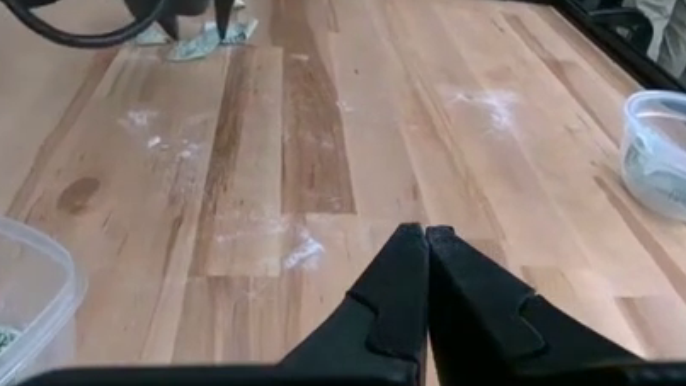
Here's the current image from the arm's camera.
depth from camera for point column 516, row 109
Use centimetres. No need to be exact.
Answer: 46 cm.
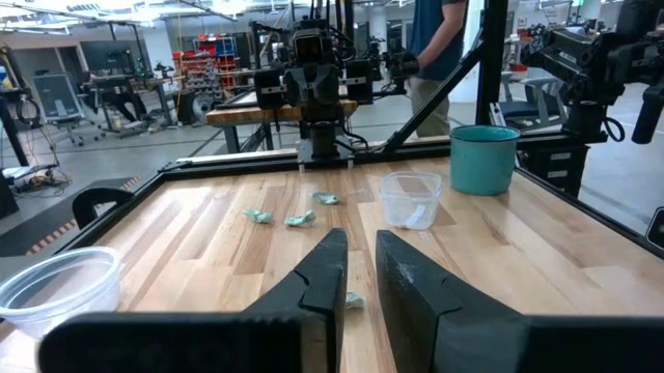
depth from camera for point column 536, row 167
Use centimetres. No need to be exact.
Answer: 70 cm.
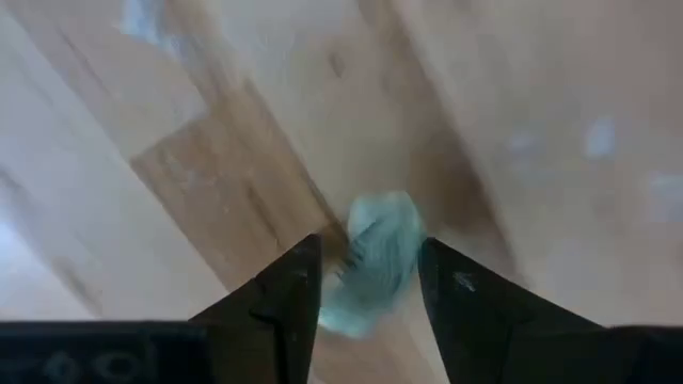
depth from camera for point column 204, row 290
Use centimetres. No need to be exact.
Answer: 12 cm.
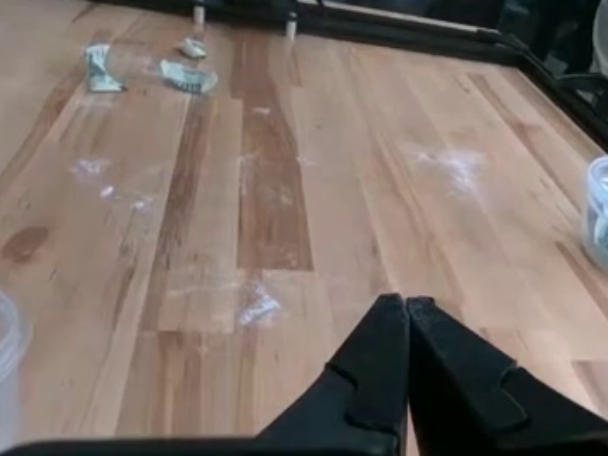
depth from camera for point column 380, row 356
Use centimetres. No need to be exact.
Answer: 8 cm.
